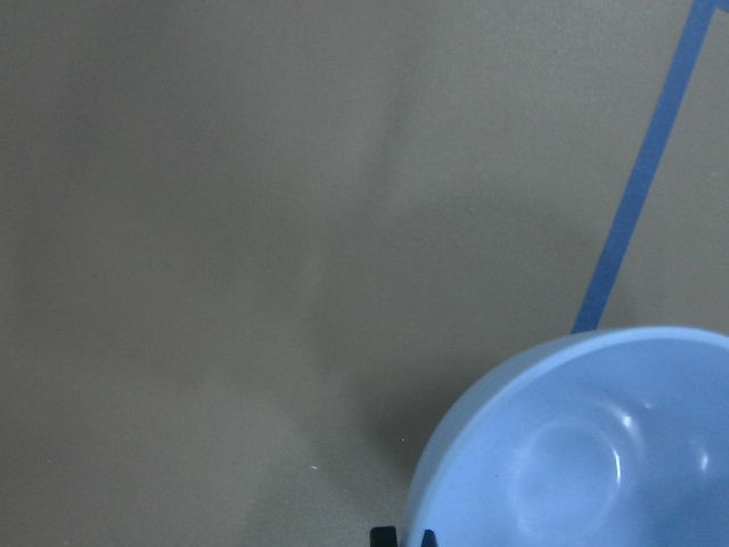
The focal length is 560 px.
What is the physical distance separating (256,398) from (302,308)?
1.47 inches

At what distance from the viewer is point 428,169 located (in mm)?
206

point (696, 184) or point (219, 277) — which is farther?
point (696, 184)

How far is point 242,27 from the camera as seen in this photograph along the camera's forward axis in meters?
0.190

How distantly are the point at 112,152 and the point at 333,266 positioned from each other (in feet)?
0.274

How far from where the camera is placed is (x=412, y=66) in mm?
201

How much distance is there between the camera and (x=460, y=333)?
0.704ft

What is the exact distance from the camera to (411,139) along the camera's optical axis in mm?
204

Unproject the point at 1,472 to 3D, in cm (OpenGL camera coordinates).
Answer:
(-14.4, -6.9, -19.3)

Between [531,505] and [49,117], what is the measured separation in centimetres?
21.6

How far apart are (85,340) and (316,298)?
8.0 centimetres

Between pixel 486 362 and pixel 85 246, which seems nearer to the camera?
pixel 85 246

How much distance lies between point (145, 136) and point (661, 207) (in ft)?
0.640

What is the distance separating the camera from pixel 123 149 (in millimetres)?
188

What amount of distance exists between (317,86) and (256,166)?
3.6 centimetres

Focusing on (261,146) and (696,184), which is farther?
(696,184)

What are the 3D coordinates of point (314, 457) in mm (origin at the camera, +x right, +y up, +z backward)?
(-37, -69, -210)

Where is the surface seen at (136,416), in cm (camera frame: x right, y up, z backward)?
(-9.9, -5.1, -19.8)

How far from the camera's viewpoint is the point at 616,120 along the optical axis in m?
0.216

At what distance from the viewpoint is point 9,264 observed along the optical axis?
0.607ft

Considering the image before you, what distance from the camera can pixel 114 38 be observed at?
18.4 cm
